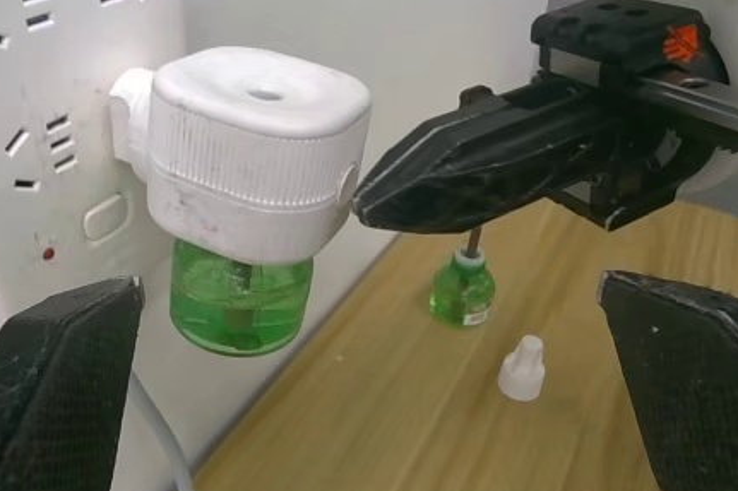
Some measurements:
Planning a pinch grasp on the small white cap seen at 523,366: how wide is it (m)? 0.026 m
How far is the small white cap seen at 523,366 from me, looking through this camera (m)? 0.426 m
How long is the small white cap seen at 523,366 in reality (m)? 0.044 m
